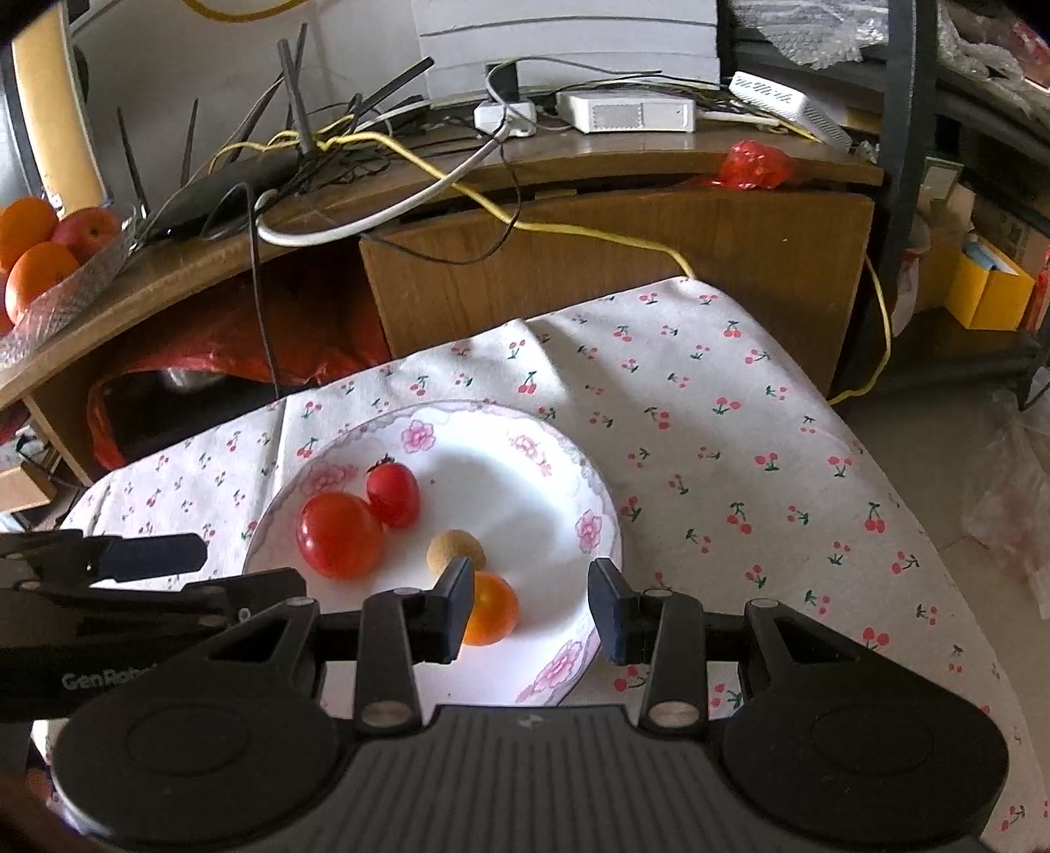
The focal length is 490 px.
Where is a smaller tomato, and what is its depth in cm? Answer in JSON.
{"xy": [392, 494], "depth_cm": 23.2}
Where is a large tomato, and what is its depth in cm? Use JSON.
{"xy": [340, 535], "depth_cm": 20.7}
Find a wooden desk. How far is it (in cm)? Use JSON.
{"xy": [591, 171], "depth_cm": 30.1}
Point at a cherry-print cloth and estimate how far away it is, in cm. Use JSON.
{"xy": [755, 460], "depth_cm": 24.2}
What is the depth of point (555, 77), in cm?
43.0
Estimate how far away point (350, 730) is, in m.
0.053
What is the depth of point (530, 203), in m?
0.307
